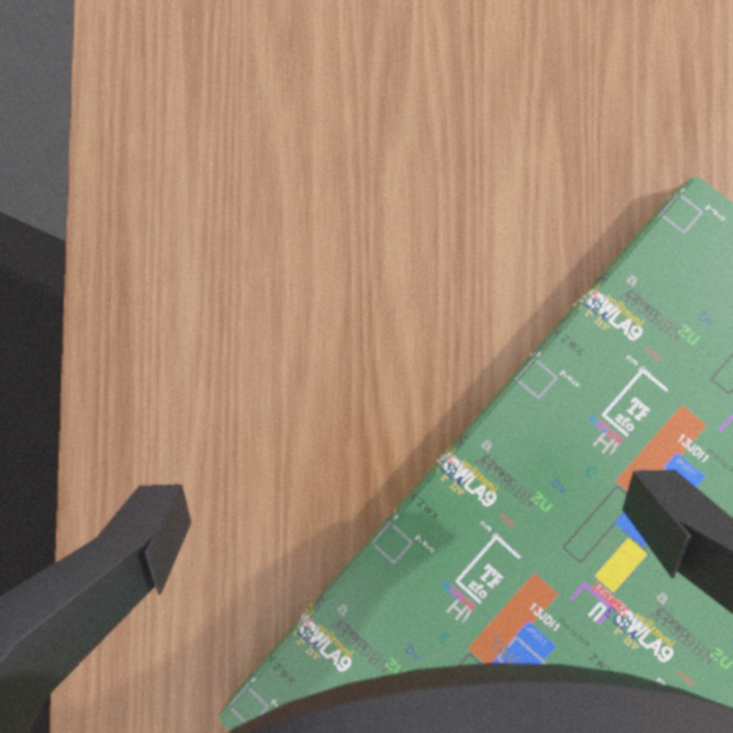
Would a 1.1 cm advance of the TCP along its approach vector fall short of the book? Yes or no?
yes

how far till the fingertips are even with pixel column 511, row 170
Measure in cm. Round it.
Looks like 8 cm.

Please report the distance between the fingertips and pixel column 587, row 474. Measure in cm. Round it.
6 cm in a straight line.

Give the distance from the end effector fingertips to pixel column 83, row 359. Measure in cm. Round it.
12 cm away.

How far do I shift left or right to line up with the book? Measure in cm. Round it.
It comes to 5 cm to the right.

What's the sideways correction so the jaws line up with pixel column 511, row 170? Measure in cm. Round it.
Should be 4 cm to the right.

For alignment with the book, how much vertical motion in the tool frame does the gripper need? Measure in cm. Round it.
Should be 2 cm down.

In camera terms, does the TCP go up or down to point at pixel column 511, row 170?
Up.

